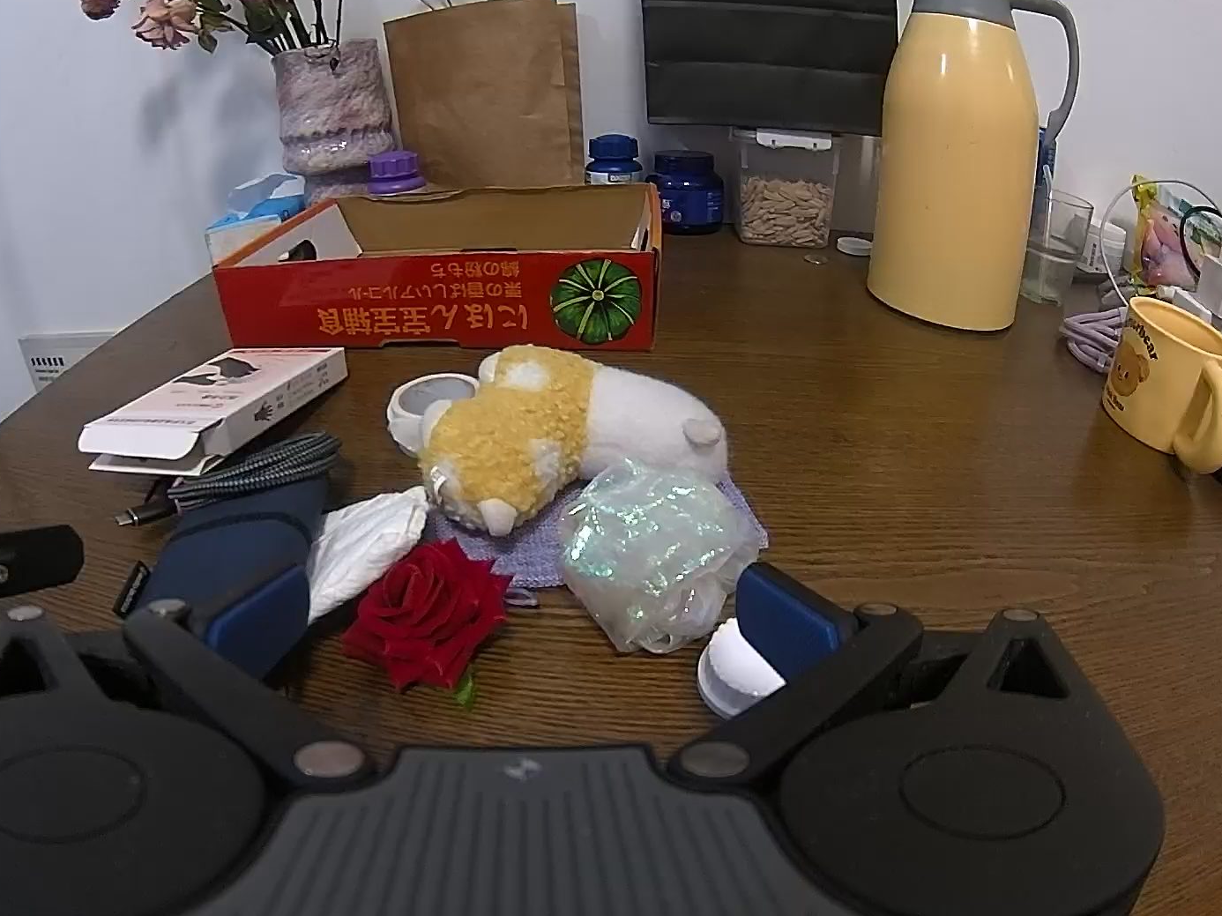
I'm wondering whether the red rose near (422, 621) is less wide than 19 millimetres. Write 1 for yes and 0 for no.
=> 0
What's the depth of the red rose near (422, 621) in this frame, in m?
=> 0.209 metres
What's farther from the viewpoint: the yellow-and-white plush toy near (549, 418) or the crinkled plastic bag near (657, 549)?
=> The yellow-and-white plush toy
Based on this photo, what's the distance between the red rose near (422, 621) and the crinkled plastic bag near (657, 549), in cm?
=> 8.1 centimetres
